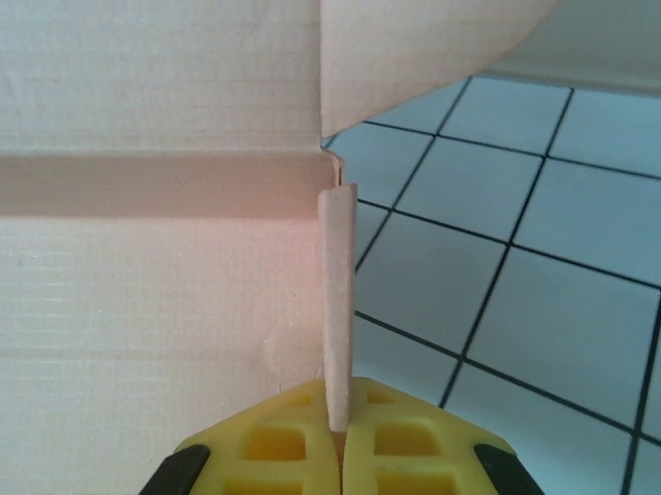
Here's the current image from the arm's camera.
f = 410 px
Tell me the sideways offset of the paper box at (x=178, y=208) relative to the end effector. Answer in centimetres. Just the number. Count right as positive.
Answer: -4
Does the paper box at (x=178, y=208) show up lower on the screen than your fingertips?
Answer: no
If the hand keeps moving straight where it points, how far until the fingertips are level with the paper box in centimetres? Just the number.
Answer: 3
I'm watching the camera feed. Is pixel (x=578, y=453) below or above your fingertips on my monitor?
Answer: below
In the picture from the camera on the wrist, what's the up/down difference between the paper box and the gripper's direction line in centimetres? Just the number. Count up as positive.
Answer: 3
